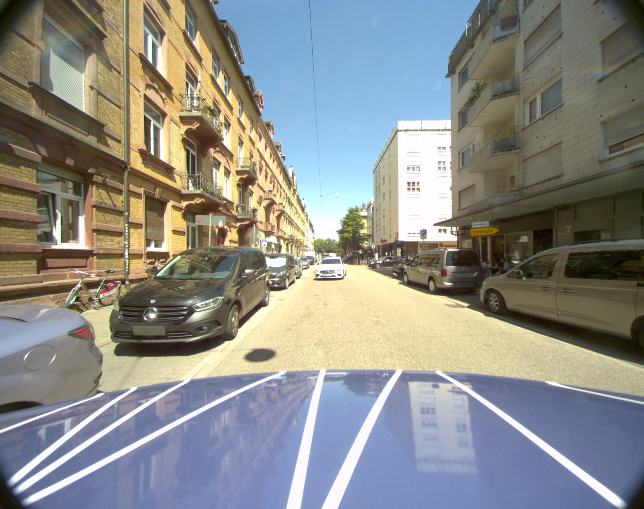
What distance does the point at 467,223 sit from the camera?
1391cm

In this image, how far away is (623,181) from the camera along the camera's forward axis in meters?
6.16

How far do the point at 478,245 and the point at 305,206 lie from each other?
62.9 metres

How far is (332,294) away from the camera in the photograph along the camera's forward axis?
955 centimetres

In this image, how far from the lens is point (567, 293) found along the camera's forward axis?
4166mm

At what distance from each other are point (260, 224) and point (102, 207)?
53.4 ft

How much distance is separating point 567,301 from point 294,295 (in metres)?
7.90

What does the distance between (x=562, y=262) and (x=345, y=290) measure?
7407 millimetres

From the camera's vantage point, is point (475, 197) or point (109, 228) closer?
point (109, 228)

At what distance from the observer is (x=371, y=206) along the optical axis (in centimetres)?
6126

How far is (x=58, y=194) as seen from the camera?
605cm

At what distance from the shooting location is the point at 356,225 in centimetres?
5151

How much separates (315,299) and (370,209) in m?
58.2

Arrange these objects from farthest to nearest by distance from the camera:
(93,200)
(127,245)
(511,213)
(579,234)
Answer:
(511,213) > (579,234) > (127,245) > (93,200)

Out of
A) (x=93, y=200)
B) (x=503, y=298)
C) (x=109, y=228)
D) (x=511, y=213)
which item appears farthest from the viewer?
(x=511, y=213)

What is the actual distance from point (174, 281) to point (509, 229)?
1190 cm

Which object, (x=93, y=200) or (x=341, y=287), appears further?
(x=341, y=287)

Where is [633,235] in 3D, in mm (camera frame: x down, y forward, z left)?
(-690, 7132, -9782)

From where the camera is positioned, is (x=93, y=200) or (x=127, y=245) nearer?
(x=93, y=200)

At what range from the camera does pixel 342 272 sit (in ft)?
48.1

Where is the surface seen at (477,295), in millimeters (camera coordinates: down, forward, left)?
(1483, 8770, -5981)

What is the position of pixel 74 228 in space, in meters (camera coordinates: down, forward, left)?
(-0.78, 6.08, 6.68)

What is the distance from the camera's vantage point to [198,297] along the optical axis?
3.56 m
